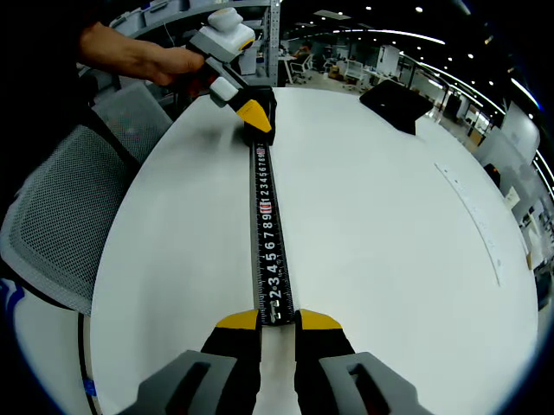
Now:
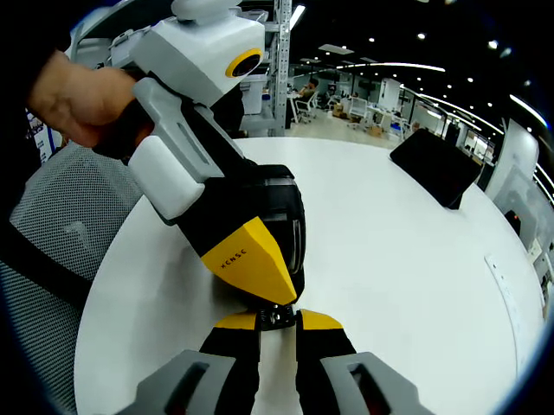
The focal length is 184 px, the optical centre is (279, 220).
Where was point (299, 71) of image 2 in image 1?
[294, 34]
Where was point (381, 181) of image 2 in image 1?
[344, 110]
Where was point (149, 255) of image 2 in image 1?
[187, 142]
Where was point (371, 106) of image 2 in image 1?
[368, 70]
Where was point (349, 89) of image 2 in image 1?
[346, 52]
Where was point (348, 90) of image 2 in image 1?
[345, 53]
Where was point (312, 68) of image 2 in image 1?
[307, 32]
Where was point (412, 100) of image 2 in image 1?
[412, 68]
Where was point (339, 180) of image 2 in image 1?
[311, 107]
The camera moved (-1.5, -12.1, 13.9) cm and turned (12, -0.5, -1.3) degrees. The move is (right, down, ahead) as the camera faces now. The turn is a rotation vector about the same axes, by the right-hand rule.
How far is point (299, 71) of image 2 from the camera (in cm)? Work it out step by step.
Match in image 1: (294, 34)
Lens distortion: too large to triangulate
Depth by eye ≈ 406.0 cm
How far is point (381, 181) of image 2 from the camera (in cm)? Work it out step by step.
Match in image 1: (344, 110)
Lens distortion: too large to triangulate
Depth by eye ≈ 30.9 cm
